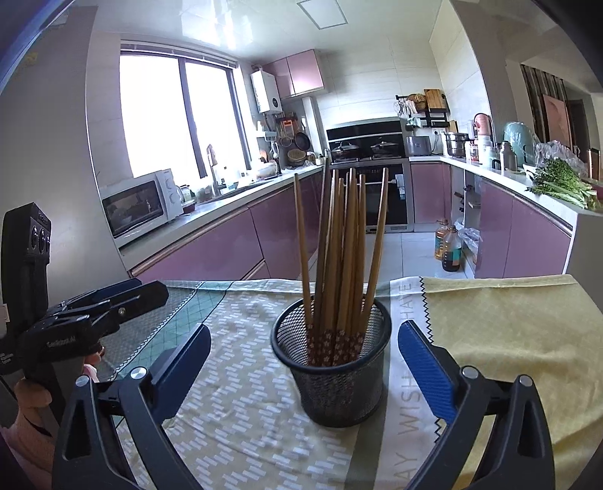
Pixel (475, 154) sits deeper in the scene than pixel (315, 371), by 111 centimetres.
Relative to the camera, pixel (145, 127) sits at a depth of 113 centimetres.
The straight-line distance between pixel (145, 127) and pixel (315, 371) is 180 centimetres.
